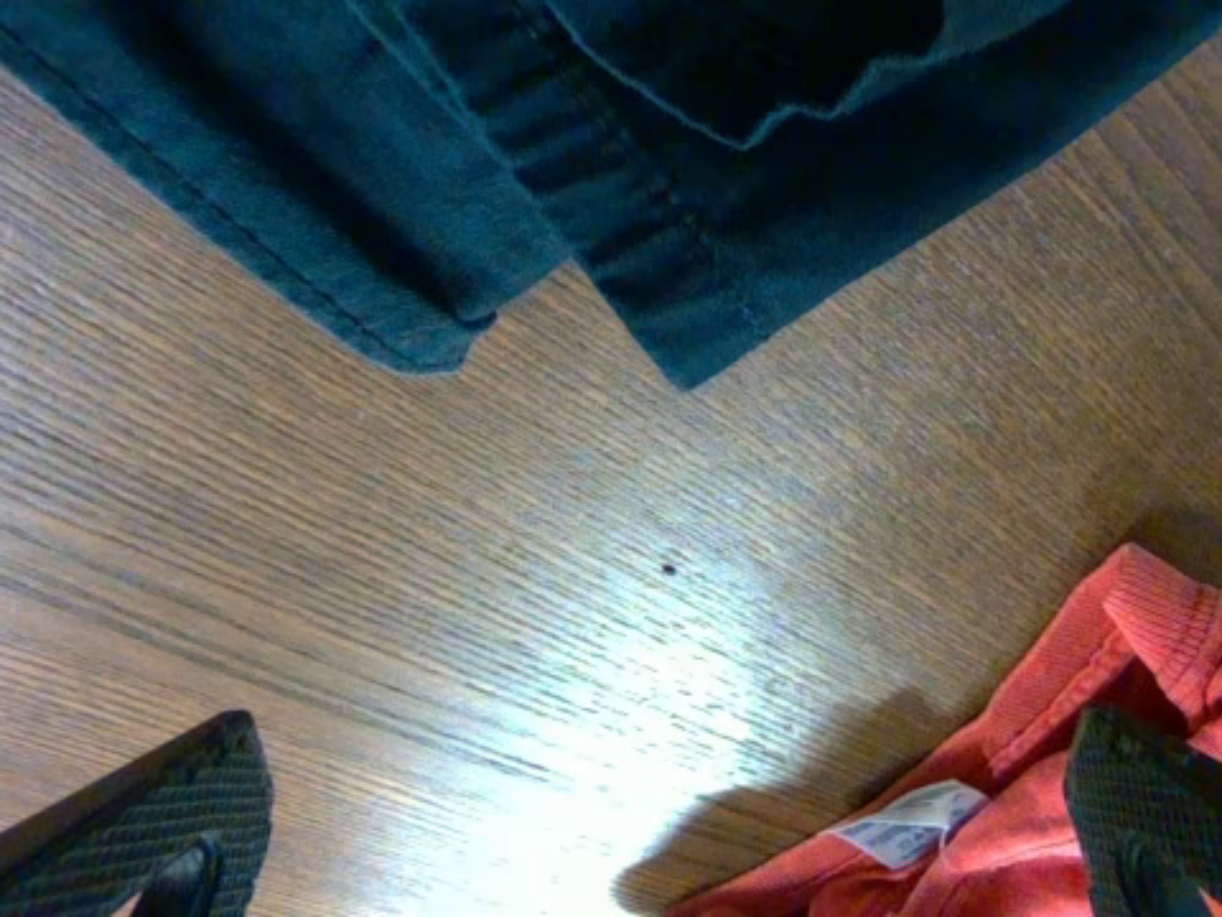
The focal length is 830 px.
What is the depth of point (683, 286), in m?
0.088
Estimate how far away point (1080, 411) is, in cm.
15.7
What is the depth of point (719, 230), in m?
0.086
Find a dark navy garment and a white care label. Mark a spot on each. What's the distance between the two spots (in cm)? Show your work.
Dark navy garment: at (413, 149), depth ≈ 8.9 cm
White care label: at (912, 826), depth ≈ 19.6 cm
Offset in the image plane ≈ 14.8 cm
Depth offset = 19.6 - 8.9 = 10.7 cm
Straight-line distance = √(offset in the image plane² + depth offset²) = √(14.8² + 10.7²) = 18.3 cm
